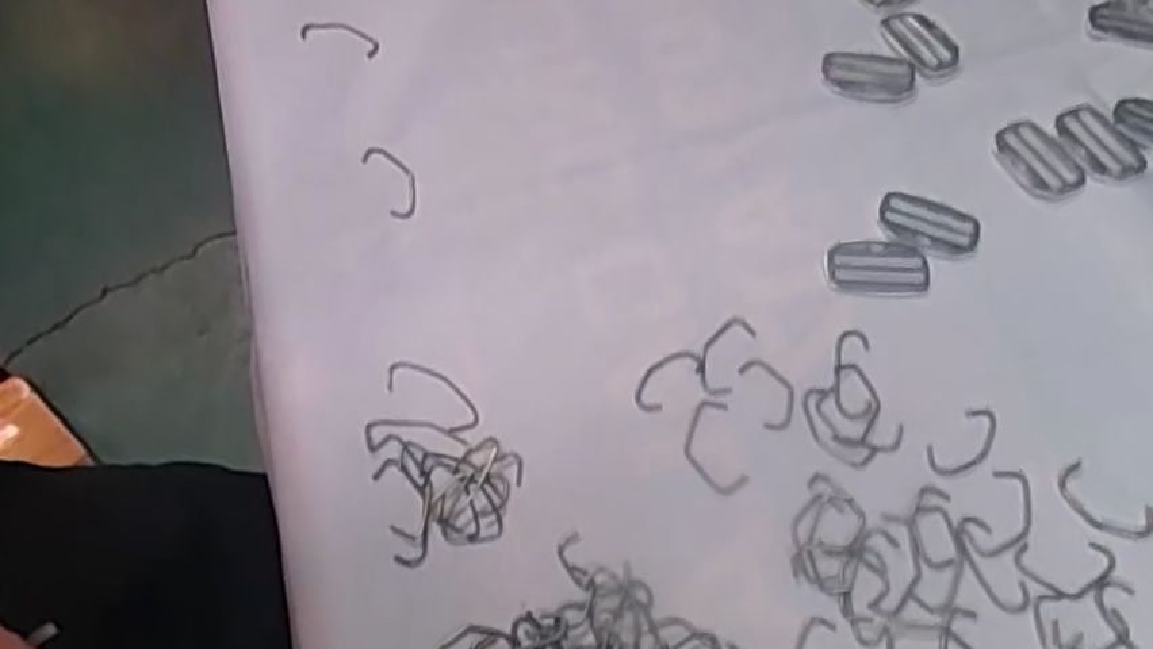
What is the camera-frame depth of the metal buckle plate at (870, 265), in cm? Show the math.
Edges: (824, 267), (929, 267)
Actual span parallel to the image plane ≈ 4.8 cm
Apparent span = 929 - 824 = 105 px
Focal length ≈ 930 px
Distance = focal length × actual span / apparent span = 930 × 4.8 / 105 = 42.5 cm
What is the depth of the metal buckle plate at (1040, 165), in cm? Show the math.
Edges: (1005, 126), (1068, 196)
Actual span parallel to the image plane ≈ 4.5 cm
Apparent span = √((1068 - 1005)² + (196 - 126)²) = 94 px
Distance = focal length × actual span / apparent span = 930 × 4.5 / 94 = 44.5 cm
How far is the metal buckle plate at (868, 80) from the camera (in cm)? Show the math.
Edges: (821, 73), (915, 82)
Actual span parallel to the image plane ≈ 4.8 cm
Apparent span = √((915 - 821)² + (82 - 73)²) = 94 px
Distance = focal length × actual span / apparent span = 930 × 4.8 / 94 = 47.5 cm
